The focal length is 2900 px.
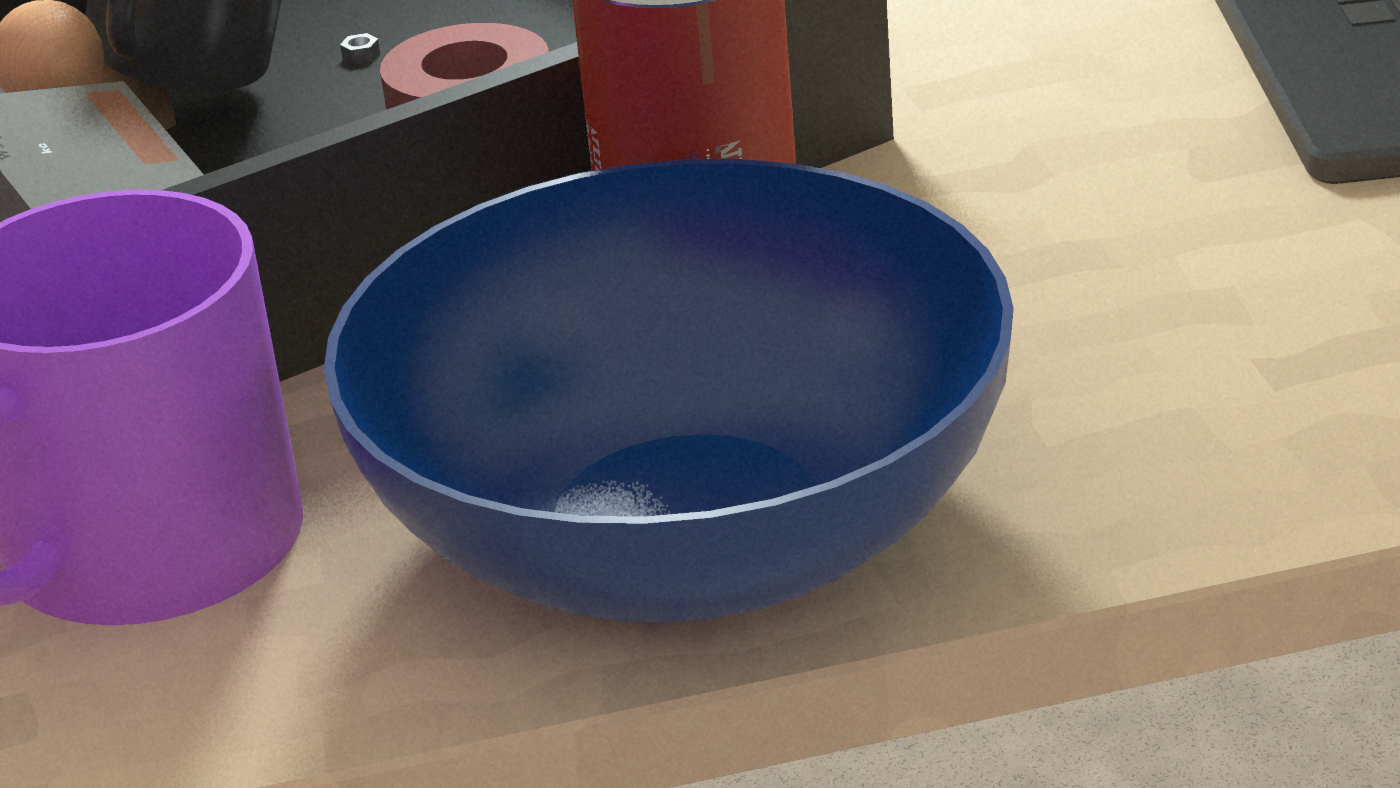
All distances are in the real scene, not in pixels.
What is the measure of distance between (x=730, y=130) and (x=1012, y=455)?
5.30 inches

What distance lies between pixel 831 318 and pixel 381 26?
332 mm

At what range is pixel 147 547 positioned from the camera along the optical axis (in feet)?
2.677

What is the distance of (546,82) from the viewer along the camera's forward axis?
0.943m

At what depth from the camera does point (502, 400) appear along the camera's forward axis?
0.879m

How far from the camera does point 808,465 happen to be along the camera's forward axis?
862 mm

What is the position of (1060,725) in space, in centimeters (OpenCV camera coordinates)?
(22.6, 20.8, 181.7)

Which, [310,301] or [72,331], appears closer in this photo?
[72,331]

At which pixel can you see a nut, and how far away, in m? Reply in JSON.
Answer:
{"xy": [360, 49], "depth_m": 1.116}

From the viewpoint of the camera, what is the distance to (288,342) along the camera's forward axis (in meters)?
0.929

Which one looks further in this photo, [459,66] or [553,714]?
[459,66]

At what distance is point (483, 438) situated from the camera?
2.847 feet

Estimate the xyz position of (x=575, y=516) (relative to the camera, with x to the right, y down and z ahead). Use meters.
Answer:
(-0.032, 0.031, 0.738)

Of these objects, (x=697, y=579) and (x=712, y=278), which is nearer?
(x=697, y=579)

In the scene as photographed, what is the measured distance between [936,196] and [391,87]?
0.673 feet

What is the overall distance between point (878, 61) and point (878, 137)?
30 mm

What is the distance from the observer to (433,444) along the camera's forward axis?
853 mm

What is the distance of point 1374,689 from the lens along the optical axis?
1.821 meters

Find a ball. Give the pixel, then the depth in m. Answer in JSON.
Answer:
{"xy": [48, 48], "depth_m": 1.017}
